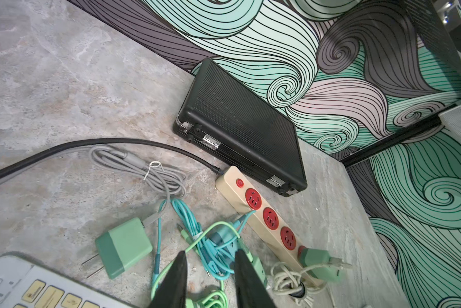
lateral/vertical alignment correction for the green charger at [317, 259]
[inches]
Answer: 6.5 in right / 6.5 in down.
What is the projected distance from the fingertips to the beige power strip at [261, 210] along the approach direction (inches)?
Answer: 6.8 in.
how much further does the gripper need to advance to be level with the green charger at [317, 259]
[inches]
Answer: 4.3 in.
Sideways distance, fingertips to the beige power strip at [261, 210] (inches)?
Answer: 3.6 in right.
